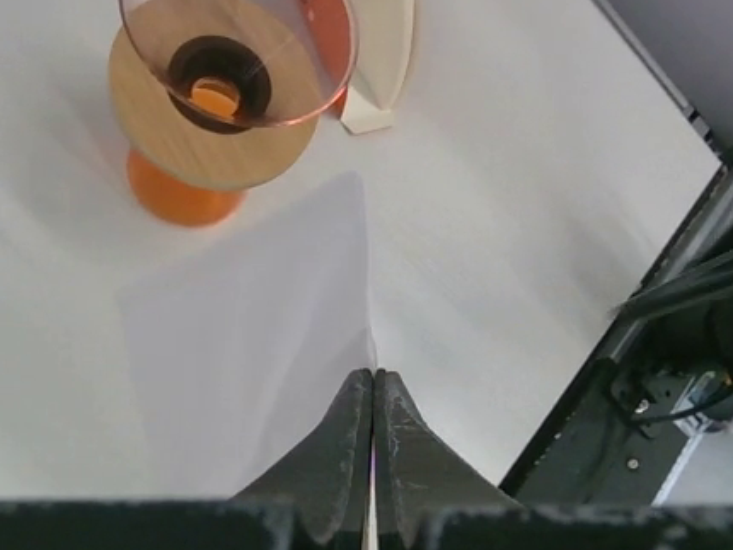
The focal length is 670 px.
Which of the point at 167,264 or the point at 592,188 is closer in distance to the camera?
the point at 167,264

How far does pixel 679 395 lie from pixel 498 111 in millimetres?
324

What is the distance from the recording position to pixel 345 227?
547 mm

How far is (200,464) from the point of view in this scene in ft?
1.559

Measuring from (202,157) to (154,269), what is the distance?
0.143 meters

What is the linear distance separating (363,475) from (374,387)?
0.145ft

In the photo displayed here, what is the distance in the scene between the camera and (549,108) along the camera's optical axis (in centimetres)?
66.6

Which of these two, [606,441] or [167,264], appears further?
[606,441]

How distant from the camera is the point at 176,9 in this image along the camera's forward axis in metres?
0.380

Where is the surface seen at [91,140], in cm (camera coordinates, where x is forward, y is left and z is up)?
(49.0, 19.9, 9.7)

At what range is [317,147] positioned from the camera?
558 mm

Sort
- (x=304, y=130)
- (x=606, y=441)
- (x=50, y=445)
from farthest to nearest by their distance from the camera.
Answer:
1. (x=606, y=441)
2. (x=50, y=445)
3. (x=304, y=130)

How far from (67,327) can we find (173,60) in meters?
0.198

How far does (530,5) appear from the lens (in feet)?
2.255

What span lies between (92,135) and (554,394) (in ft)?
1.428

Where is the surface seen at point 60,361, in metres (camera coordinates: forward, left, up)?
(0.447, 0.205, -0.058)

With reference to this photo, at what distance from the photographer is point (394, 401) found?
0.122 m

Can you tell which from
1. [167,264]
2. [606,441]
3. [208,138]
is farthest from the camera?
[606,441]

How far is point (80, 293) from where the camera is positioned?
46.2 cm

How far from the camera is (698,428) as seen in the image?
0.641 metres

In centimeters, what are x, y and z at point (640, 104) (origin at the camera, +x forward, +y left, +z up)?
(71.8, -29.6, 18.4)

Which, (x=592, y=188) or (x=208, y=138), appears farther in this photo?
(x=592, y=188)
